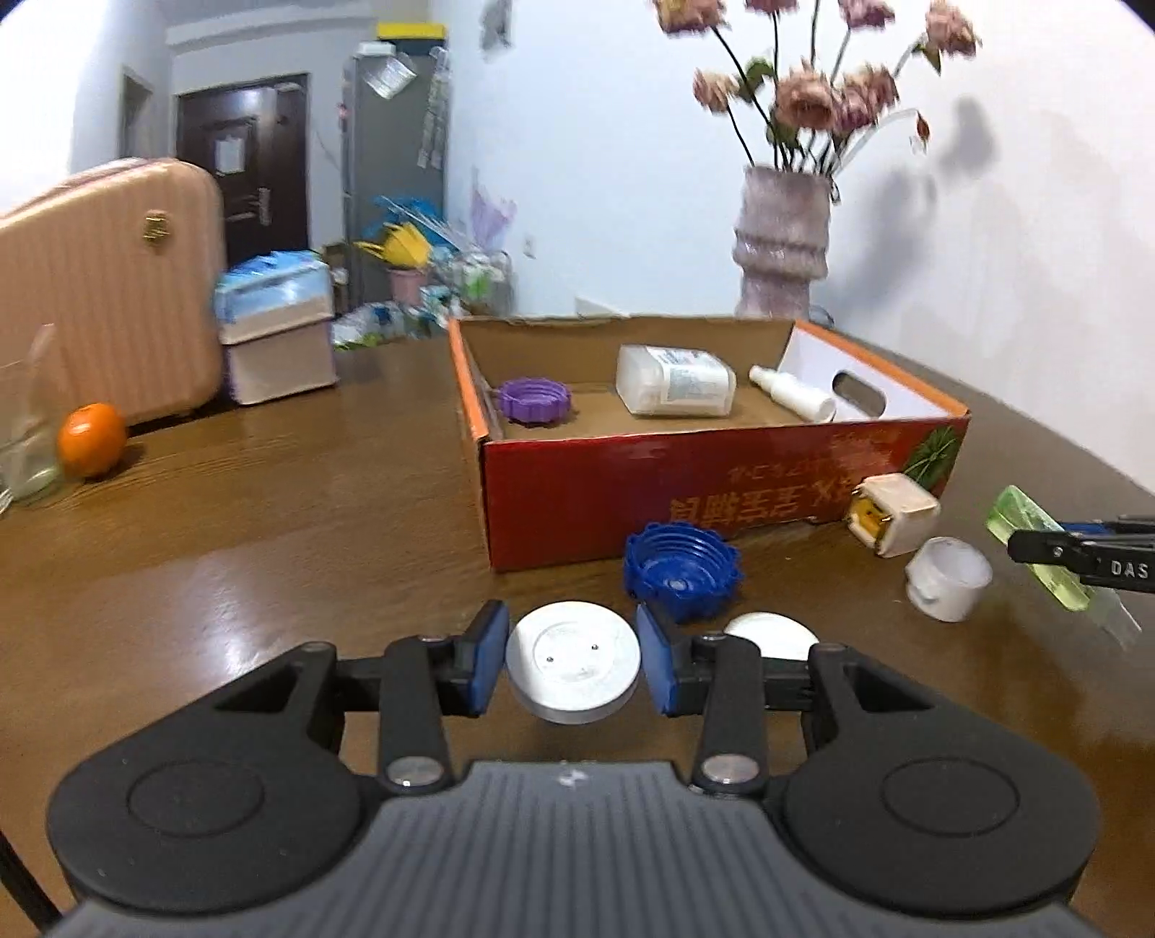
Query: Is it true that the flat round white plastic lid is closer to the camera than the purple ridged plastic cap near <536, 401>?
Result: Yes.
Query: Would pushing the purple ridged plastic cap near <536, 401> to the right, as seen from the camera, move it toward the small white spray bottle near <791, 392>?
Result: Yes.
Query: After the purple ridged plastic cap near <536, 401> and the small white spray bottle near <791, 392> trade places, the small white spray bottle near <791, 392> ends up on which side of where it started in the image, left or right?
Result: Left.
